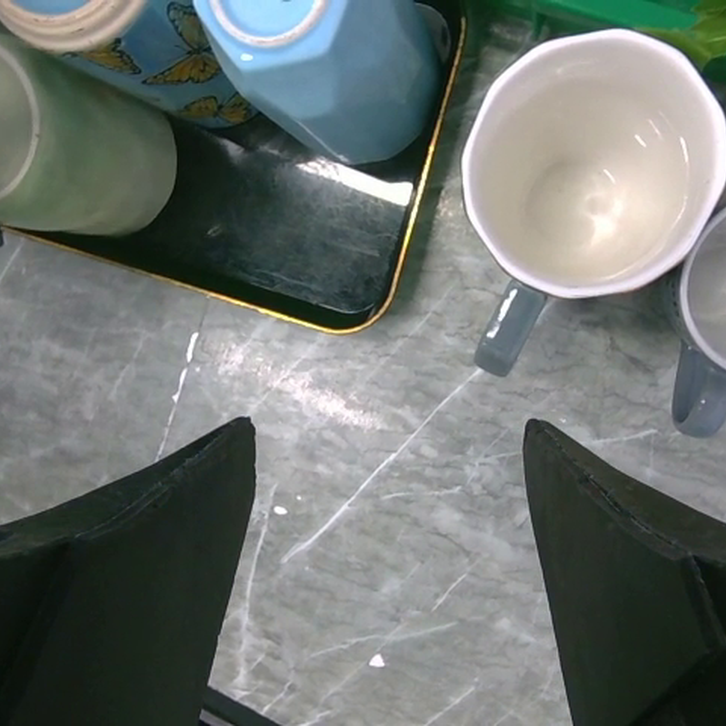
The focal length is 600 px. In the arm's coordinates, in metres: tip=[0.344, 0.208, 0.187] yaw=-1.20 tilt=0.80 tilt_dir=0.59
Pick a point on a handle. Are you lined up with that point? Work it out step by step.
Handle: at (521, 306)
Spot straight below the gripper: (474, 363)
Gap right in the picture ≈ 0.028 m
Gap up in the picture ≈ 0.031 m
Picture right, in the arm's axes = (cos(yaw), sin(yaw)) = (cos(-1.20), sin(-1.20)) = (0.362, -0.932)
Picture up, in the arm's axes = (-sin(yaw), cos(yaw)) = (0.932, 0.362)
Move = gap right · picture right + gap up · picture up = 0.028 · (0.362, -0.932) + 0.031 · (0.932, 0.362) = (0.039, -0.015) m
New position = tip + move = (0.344, 0.208) + (0.039, -0.015) = (0.383, 0.193) m
Distance to move = √(0.039² + (-0.015)²) = 0.042 m
Lined up (within 0.02 m)? 0.042 ≥ 0.02, so no
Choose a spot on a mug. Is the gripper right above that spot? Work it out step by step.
Mug: at (601, 106)
Spot straight below the gripper: (474, 363)
Gap right in the picture ≈ 0.055 m
Gap up in the picture ≈ 0.099 m
Picture right, in the arm's axes = (cos(yaw), sin(yaw)) = (cos(-1.20), sin(-1.20)) = (0.362, -0.932)
Picture up, in the arm's axes = (-sin(yaw), cos(yaw)) = (0.932, 0.362)
Move = gap right · picture right + gap up · picture up = 0.055 · (0.362, -0.932) + 0.099 · (0.932, 0.362) = (0.112, -0.015) m
New position = tip + move = (0.344, 0.208) + (0.112, -0.015) = (0.456, 0.193) m
Distance to move = √(0.112² + (-0.015)²) = 0.113 m
Lined up (within 0.02 m)? 0.113 ≥ 0.02, so no
